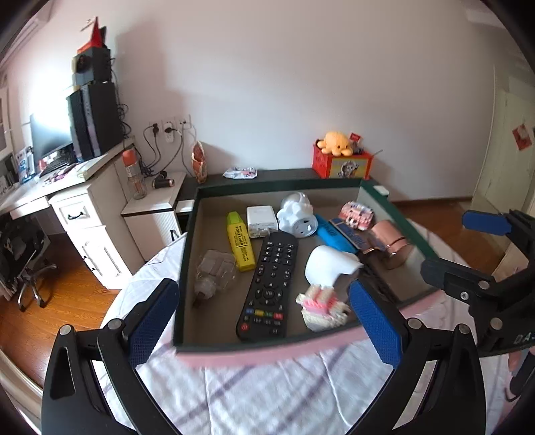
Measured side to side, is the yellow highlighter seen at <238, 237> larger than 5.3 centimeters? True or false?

False.

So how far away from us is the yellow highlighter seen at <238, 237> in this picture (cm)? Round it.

26 centimeters.

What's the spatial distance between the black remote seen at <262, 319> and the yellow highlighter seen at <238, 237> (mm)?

118 millimeters.

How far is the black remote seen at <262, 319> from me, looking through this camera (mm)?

173 millimeters.

